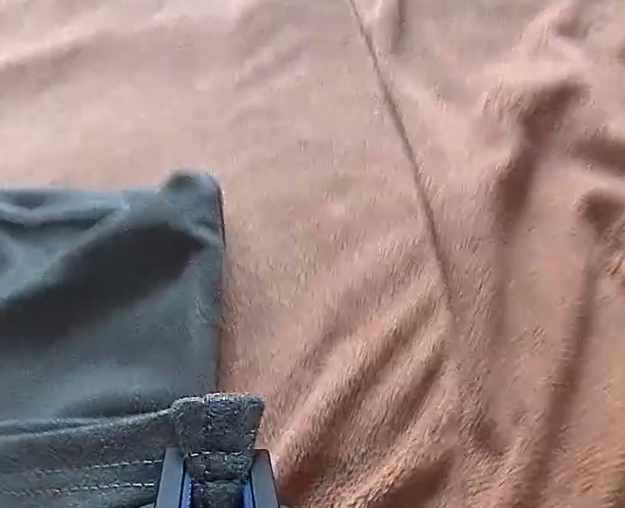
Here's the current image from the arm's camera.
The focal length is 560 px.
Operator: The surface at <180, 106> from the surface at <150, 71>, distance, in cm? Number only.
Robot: 3.8
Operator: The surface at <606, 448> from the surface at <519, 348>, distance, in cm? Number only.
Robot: 4.0
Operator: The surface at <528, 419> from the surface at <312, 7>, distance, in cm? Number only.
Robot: 22.0
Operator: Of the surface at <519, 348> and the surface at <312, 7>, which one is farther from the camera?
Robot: surface at <312, 7>
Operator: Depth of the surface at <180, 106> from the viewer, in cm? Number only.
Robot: 25.3
